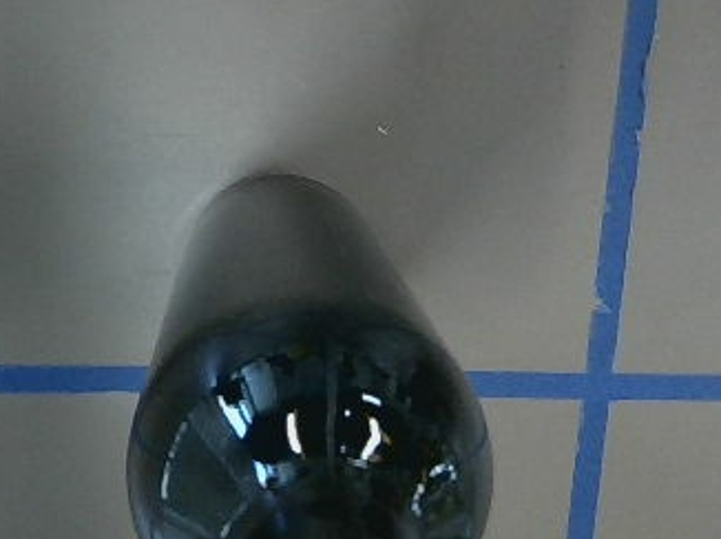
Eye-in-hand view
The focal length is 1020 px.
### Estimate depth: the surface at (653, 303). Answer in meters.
0.367 meters

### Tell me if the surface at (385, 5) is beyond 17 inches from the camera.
No

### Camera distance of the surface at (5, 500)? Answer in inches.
14.2 inches

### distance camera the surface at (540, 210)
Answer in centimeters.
35.3 centimeters

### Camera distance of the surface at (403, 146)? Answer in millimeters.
342 millimeters

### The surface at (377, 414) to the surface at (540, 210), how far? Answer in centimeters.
18.2 centimeters

